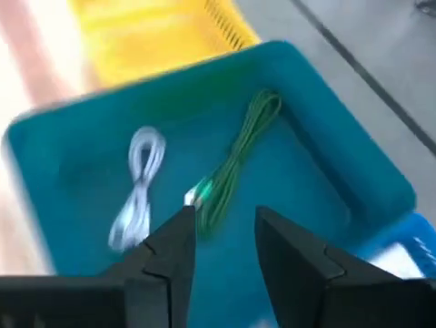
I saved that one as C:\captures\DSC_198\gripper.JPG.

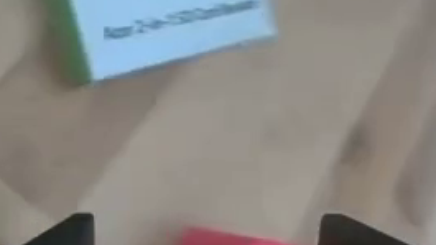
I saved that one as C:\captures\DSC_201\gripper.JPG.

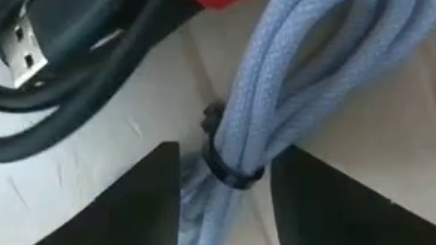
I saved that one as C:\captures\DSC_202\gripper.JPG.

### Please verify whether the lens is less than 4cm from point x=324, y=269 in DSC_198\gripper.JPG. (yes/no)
No

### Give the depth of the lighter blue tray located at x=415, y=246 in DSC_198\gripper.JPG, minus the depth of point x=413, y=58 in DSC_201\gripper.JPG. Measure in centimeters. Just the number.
-3.9

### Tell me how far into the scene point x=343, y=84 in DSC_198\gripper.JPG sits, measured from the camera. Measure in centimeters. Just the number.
165.8

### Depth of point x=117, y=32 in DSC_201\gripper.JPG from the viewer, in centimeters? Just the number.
16.6

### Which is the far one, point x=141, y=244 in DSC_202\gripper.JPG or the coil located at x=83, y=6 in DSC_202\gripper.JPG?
coil located at x=83, y=6 in DSC_202\gripper.JPG

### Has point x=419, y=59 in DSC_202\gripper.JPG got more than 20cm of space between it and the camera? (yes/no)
No

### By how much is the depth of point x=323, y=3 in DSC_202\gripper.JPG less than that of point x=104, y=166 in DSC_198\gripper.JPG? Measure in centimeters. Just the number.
16.5

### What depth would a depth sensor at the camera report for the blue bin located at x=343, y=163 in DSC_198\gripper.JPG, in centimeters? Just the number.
28.0

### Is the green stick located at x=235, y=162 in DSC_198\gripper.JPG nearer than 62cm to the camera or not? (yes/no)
Yes

